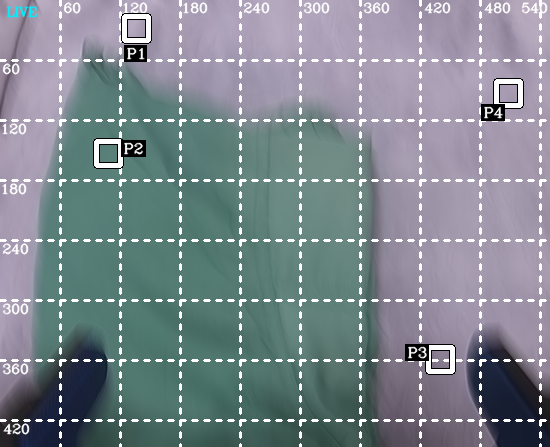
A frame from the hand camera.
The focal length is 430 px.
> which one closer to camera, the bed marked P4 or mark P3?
Mark P3
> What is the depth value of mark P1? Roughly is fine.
399 mm
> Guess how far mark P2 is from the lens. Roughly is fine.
308 mm
